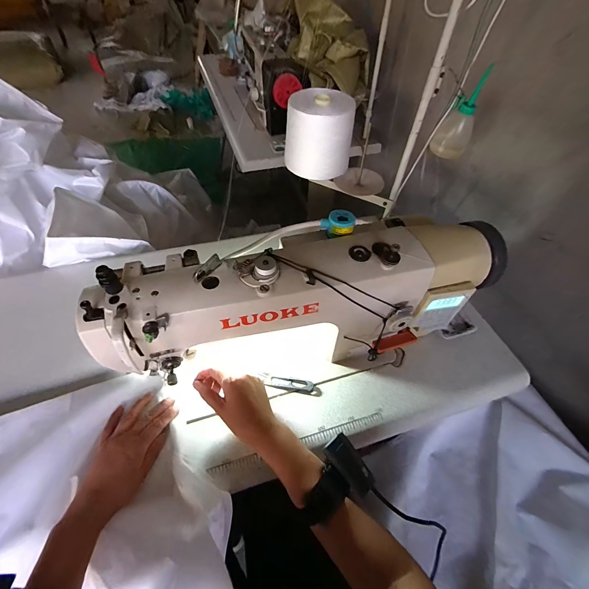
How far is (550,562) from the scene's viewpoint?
0.527 m

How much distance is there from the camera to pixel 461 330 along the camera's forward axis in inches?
23.64

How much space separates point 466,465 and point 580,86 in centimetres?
81.2

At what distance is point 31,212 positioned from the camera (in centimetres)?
77.5

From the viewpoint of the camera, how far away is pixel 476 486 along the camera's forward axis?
2.038ft

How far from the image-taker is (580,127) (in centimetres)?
59.6

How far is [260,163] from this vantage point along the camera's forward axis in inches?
39.70

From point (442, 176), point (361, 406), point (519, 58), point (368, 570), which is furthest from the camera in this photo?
point (442, 176)

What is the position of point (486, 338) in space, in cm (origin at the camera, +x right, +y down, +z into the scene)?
(38.2, 8.6, 58.5)

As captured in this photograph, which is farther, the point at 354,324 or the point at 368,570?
the point at 354,324

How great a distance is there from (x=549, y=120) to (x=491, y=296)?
21.81 inches

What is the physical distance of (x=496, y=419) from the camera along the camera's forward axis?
26.68 inches

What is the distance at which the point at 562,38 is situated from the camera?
23.51 inches

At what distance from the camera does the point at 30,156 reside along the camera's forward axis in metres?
0.808

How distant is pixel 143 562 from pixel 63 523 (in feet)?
0.346

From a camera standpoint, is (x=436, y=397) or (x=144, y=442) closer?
(x=144, y=442)

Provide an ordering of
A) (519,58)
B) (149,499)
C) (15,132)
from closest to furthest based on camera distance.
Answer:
(149,499) < (519,58) < (15,132)

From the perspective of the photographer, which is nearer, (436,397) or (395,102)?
(436,397)

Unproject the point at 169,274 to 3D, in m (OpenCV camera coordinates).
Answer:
(-0.155, -0.024, 0.366)

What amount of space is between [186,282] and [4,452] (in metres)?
0.368

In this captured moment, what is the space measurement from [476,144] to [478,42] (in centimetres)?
40.1

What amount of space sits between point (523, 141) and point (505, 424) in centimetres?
67.0

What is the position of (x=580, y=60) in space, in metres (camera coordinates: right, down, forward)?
(0.563, -0.461, 0.580)
